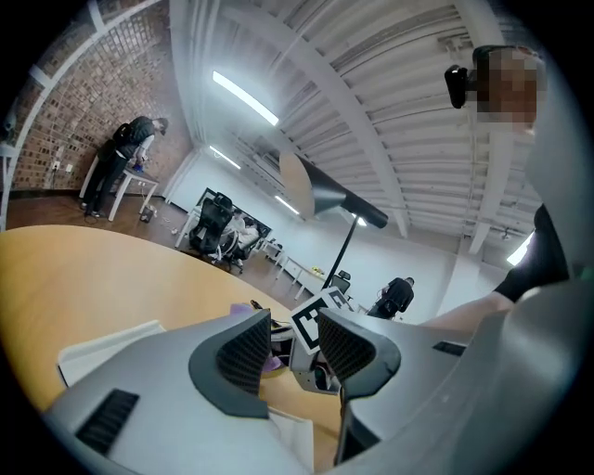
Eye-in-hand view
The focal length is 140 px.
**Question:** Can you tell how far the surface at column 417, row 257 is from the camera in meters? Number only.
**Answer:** 2.7

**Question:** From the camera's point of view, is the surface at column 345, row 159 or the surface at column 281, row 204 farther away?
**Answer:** surface at column 281, row 204

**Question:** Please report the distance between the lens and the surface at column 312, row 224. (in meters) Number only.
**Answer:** 4.7

